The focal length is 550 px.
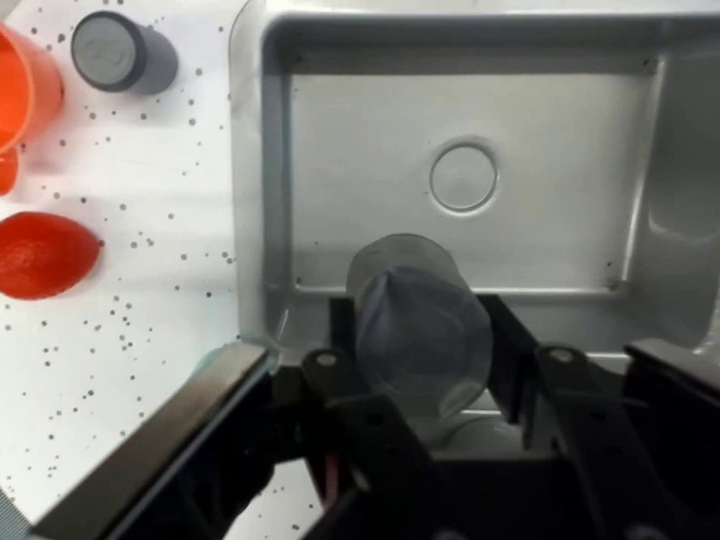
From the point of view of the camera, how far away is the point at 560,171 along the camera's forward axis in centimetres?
32.1

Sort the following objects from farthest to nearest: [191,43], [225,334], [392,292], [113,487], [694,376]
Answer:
[225,334], [191,43], [392,292], [694,376], [113,487]

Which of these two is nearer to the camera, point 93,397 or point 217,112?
point 217,112

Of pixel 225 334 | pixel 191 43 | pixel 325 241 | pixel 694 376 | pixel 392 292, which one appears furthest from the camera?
pixel 325 241

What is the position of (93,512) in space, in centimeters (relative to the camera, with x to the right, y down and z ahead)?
(-3.9, 3.6, 7.9)

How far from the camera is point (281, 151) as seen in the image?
0.30 meters

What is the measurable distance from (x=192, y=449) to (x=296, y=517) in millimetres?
241

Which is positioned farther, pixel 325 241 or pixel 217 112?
pixel 325 241

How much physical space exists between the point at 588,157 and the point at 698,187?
58 mm

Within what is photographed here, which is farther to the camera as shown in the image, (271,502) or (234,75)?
(271,502)

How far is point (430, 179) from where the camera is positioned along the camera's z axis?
1.054 ft

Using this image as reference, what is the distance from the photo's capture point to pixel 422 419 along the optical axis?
0.513 feet

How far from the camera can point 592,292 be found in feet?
1.09

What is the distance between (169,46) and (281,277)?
13.2 centimetres

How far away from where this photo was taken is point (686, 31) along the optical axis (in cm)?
27.7

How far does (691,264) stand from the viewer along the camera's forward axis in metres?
0.29

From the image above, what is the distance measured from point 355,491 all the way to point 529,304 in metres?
0.26

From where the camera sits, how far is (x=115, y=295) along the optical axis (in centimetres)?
27.8

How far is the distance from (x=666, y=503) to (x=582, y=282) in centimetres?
27.5

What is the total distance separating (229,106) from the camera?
256mm

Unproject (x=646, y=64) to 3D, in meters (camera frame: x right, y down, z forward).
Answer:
(0.157, -0.113, 0.313)

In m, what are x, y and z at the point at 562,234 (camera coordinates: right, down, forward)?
(0.118, -0.021, 0.330)

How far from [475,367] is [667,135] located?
0.22m
